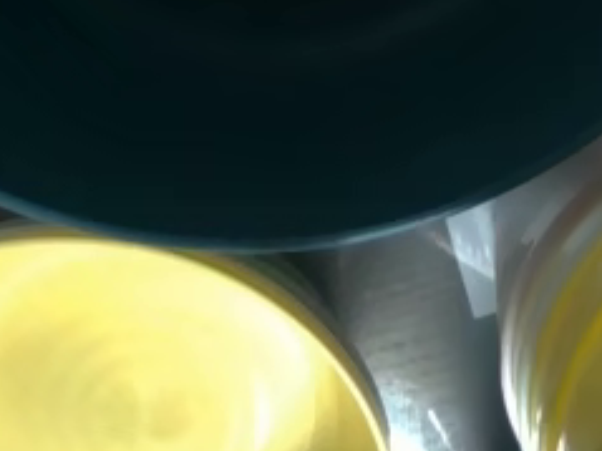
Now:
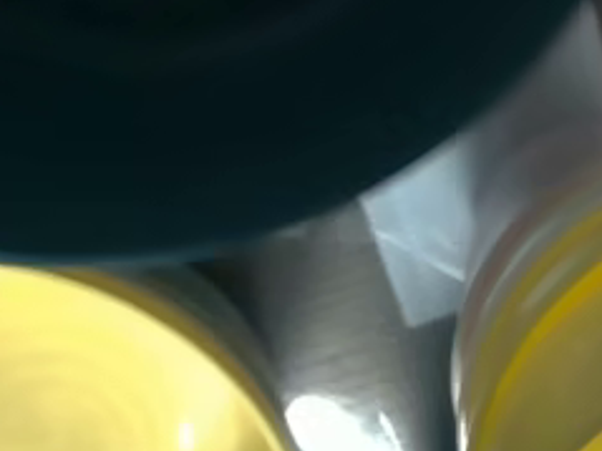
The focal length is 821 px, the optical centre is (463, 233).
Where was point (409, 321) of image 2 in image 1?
[474, 312]
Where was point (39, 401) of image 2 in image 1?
[128, 377]
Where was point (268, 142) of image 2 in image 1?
[394, 140]
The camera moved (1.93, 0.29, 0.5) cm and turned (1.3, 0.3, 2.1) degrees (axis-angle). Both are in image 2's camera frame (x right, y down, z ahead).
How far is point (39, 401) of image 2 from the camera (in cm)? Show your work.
Same point in image 1: (128, 377)
Lens distortion: small
Without the rotation = (128, 377) rotated by (-1.3, -0.3, -2.1) degrees = (127, 409)
Disparity in x = 127 − 39 = 88 px
Pixels from centre = 127 − 463 = -336 px
Depth = (focal length × move right − pixels from centre × move ahead) / disparity = (821 × 1.93 − (-336) × 0.5) / 88 = (1584.53 − (-168)) / 88 = 1752.53 / 88 = 19.9 cm
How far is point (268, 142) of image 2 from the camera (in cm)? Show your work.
Same point in image 1: (394, 140)
Lens distortion: small
Without the rotation = (394, 140) rotated by (-1.3, -0.3, -2.1) degrees = (387, 161)
Disparity in x = 387 − 268 = 119 px
Pixels from centre = 387 − 463 = -76 px
Depth = (focal length × move right − pixels from centre × move ahead) / disparity = (821 × 1.93 − (-76) × 0.5) / 119 = (1584.53 − (-38)) / 119 = 1622.53 / 119 = 13.6 cm
